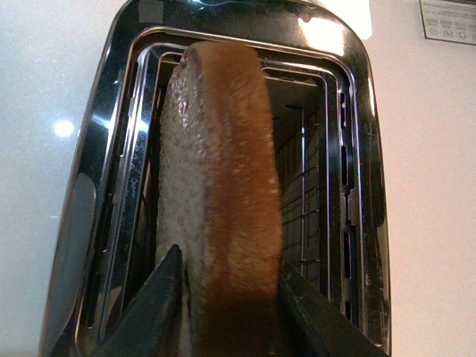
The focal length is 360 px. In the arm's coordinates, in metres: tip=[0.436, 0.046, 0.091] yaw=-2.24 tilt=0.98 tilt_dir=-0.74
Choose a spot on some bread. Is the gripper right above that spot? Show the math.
Bread: pixel (221, 166)
Spot straight below the gripper: (221, 258)
Error right in the picture ≈ -0.005 m
Error up in the picture ≈ 0.015 m
Picture right, in the arm's axes = (cos(yaw), sin(yaw)) = (cos(-2.24), sin(-2.24)) = (-0.620, -0.784)
Picture up, in the arm's axes = (-sin(yaw), cos(yaw)) = (0.784, -0.620)
Move = error right * picture right + error up * picture up = -0.005 * (-0.620, -0.784) + 0.015 * (0.784, -0.620) = (0.015, -0.005) m
Target = tip + move = (0.436, 0.046) + (0.015, -0.005) = (0.451, 0.041) m
Distance to move = sqrt(0.015^2 + (-0.005)^2) = 0.016 m
Lined up (within 0.02 m)? 0.016 < 0.02, so yes
